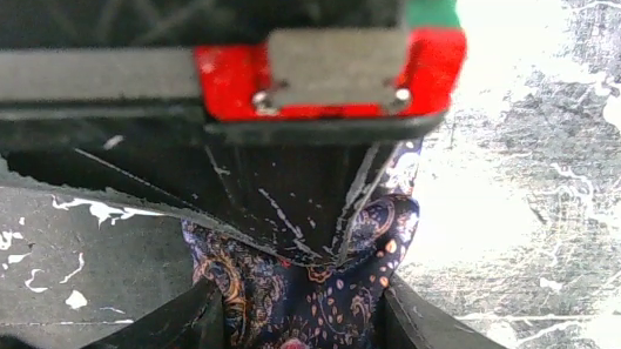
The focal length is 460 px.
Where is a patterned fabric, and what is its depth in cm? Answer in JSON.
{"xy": [305, 341], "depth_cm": 11.7}
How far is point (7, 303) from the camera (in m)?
0.153
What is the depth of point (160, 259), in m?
0.152
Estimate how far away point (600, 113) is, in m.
0.145
